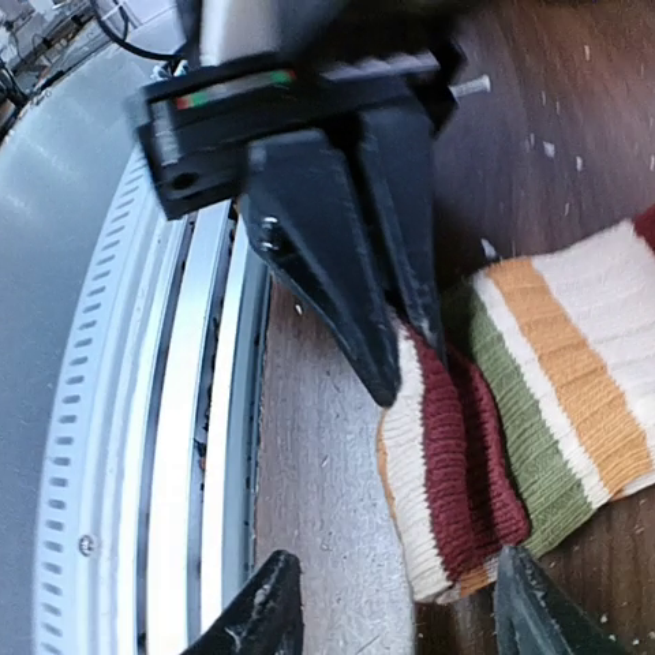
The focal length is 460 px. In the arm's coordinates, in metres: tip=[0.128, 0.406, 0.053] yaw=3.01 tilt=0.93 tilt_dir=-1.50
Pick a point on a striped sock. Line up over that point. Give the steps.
Striped sock: pixel (647, 354)
Where the gripper would land: (408, 572)
Error right in the picture ≈ 0.072 m
Error up in the picture ≈ 0.055 m
Picture right, in the arm's axes = (cos(yaw), sin(yaw)) = (cos(3.01), sin(3.01)) = (-0.991, 0.131)
Picture up, in the arm's axes = (-sin(yaw), cos(yaw)) = (-0.131, -0.991)
Move = error right · picture right + error up · picture up = 0.072 · (-0.991, 0.131) + 0.055 · (-0.131, -0.991) = (-0.079, -0.045) m
Target = tip + move = (0.128, 0.406) + (-0.079, -0.045) = (0.049, 0.361) m
Length of the move = √((-0.079)² + (-0.045)²) = 0.091 m
Lined up before moving (within 0.02 m)? 0.091 ≥ 0.02, so no
